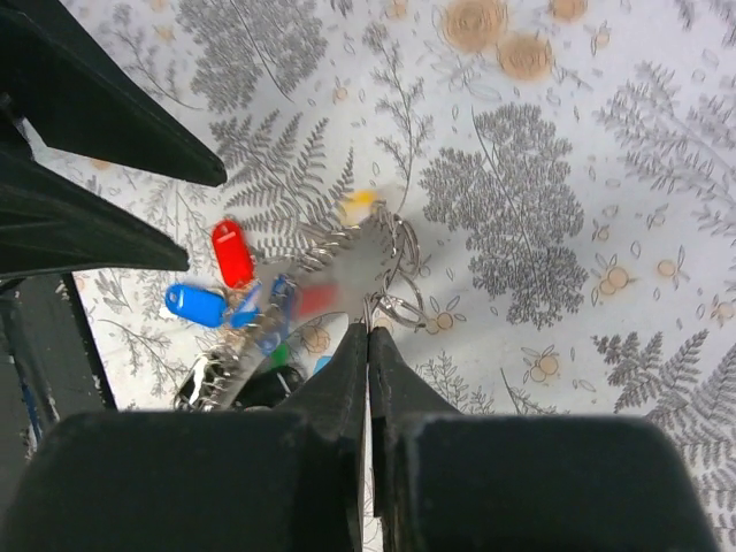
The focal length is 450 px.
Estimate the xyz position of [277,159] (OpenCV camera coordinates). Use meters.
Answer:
(-0.063, -0.082, 0.301)

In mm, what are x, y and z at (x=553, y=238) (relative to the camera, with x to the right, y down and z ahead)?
(101, -24, 250)

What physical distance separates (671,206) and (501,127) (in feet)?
0.331

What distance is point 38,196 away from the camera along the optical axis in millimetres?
123

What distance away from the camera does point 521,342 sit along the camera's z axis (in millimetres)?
248

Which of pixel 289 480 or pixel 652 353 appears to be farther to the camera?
pixel 652 353

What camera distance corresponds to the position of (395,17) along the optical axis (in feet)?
0.955

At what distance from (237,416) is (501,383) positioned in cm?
23.4

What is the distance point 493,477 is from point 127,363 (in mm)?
337

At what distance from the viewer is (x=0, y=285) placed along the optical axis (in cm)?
34.5

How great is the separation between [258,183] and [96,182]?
0.139 m

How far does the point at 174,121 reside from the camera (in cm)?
15.8

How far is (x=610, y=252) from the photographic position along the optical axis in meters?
0.242

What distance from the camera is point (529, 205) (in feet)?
0.839

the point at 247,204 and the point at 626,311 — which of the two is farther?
the point at 247,204

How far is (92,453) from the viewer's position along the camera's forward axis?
0.032 m

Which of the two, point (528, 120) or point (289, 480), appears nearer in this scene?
point (289, 480)
